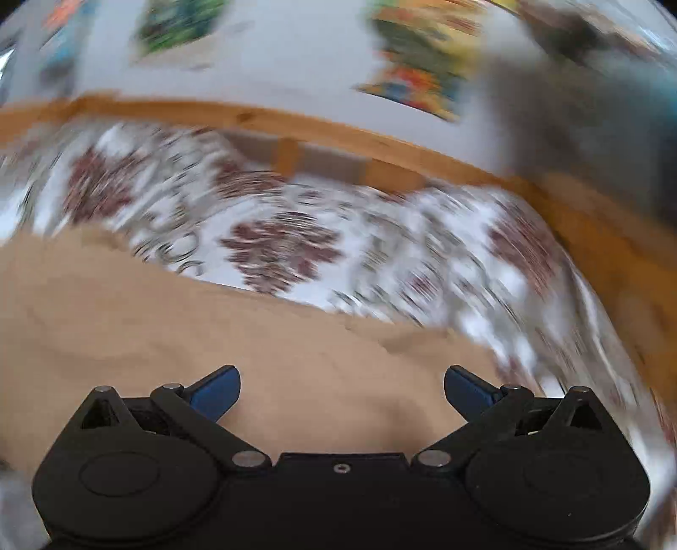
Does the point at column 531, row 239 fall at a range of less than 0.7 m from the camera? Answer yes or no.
yes
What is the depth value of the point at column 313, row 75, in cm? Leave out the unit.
57.8
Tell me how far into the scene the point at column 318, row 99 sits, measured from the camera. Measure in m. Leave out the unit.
0.606
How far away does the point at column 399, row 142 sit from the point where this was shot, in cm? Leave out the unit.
58.7
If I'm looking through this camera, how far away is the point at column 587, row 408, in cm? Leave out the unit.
6.5
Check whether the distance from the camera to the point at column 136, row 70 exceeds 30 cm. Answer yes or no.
yes
